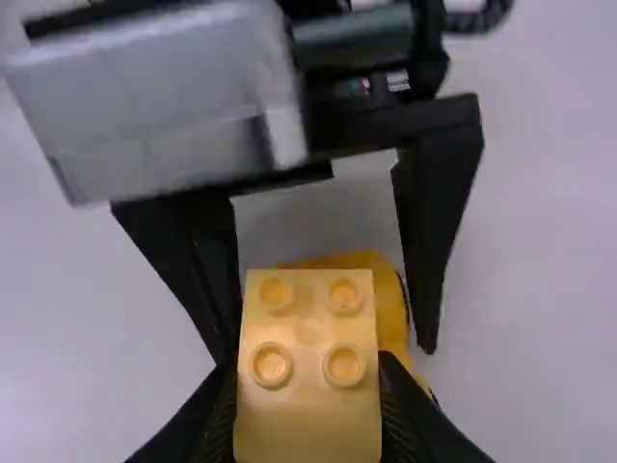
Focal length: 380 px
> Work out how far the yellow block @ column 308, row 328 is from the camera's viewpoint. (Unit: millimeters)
90mm.
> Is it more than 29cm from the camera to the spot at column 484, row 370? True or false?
False.
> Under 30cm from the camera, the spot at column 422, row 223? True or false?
True.
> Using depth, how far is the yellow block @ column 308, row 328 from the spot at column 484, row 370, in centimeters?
10.0cm.
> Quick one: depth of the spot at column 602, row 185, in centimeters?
19.1cm.
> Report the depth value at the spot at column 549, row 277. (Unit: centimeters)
16.9cm.
